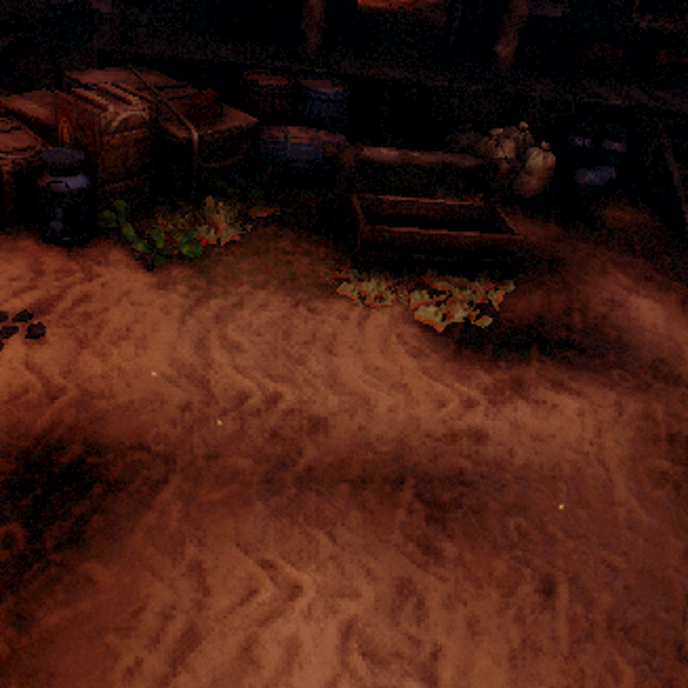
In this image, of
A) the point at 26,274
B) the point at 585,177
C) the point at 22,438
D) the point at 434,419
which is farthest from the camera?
the point at 585,177

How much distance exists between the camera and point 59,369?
14.9ft

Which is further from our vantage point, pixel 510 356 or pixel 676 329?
pixel 676 329

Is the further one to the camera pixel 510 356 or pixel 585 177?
pixel 585 177

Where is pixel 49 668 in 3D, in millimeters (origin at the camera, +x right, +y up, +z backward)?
(-1288, -1381, -3119)

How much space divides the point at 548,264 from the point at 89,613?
17.1ft

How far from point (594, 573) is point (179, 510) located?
232 centimetres

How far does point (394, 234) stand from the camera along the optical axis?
19.1 feet

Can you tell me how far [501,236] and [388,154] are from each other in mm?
1314

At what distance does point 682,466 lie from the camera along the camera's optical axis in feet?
15.7

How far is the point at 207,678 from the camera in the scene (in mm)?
3175

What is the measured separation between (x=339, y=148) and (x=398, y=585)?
154 inches

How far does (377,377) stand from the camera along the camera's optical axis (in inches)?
197

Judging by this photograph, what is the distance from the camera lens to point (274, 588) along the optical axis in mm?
3563

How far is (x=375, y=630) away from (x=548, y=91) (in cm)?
724

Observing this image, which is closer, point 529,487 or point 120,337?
point 529,487

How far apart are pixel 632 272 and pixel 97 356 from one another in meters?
5.24

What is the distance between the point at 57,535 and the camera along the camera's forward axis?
3.60 metres

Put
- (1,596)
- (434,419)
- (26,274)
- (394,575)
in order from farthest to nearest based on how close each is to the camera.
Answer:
1. (26,274)
2. (434,419)
3. (394,575)
4. (1,596)

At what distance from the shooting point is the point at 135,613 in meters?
3.37

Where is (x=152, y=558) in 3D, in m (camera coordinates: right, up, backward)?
(-0.98, -1.07, -3.59)

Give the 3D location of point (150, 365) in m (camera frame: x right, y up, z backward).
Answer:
(-1.34, -0.12, -4.68)

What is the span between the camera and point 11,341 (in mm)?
4635
